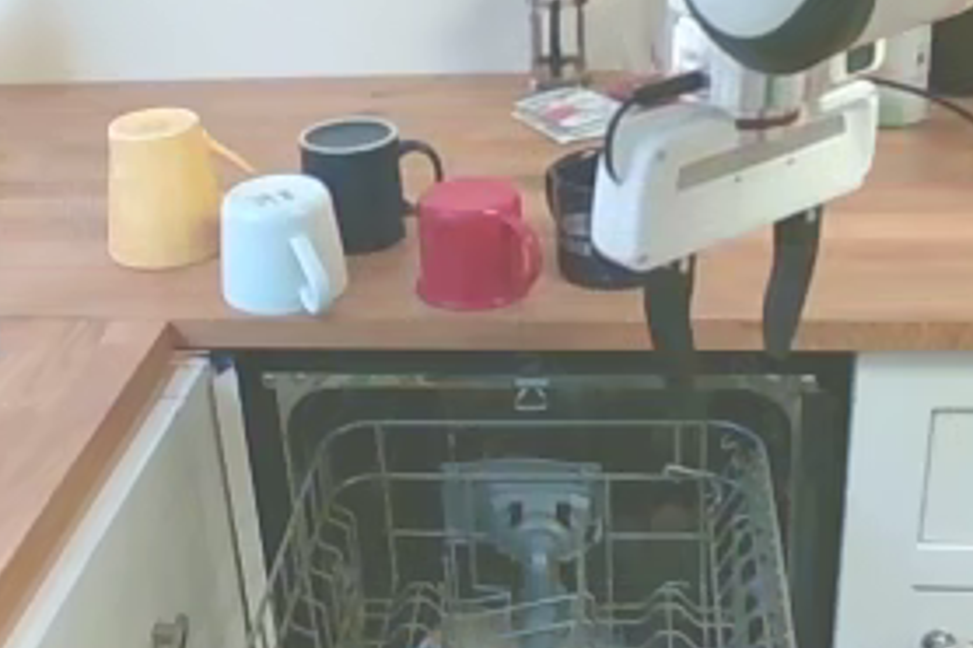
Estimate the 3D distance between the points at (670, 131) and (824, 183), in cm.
14.2
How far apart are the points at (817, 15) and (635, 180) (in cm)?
16.0
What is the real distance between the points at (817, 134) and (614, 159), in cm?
15.0
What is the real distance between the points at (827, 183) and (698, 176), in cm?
11.1
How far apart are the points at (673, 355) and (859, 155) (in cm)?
16.6
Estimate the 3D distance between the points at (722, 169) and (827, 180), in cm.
9.2
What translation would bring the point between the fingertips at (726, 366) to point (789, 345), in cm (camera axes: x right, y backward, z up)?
4.1, -1.2, 1.2
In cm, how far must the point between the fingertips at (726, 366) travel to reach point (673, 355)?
5.8
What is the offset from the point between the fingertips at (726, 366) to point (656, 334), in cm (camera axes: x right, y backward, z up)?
-4.9, 3.6, 2.1
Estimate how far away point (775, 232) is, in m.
0.83
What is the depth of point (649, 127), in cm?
72.5
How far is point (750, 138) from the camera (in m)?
0.77
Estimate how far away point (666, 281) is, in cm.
77.4
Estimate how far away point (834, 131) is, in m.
0.81
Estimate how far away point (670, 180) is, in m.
0.73
